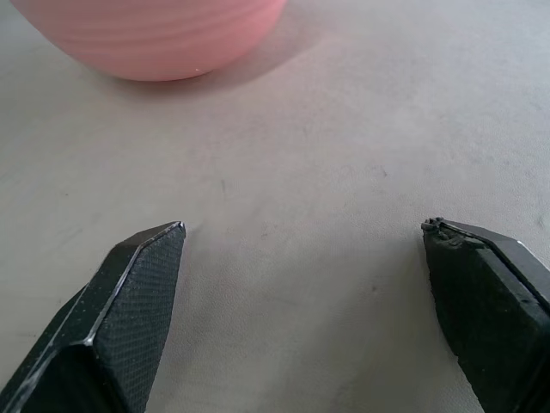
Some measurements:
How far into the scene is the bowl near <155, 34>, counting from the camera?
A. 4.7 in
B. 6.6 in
A.
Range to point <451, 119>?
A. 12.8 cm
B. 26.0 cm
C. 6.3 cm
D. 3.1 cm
A.
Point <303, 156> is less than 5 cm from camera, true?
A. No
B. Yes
A.
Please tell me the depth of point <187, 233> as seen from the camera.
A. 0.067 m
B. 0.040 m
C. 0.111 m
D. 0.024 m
C.
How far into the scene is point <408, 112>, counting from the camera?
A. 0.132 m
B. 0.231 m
A.
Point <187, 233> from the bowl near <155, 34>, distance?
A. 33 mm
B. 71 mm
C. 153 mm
B.
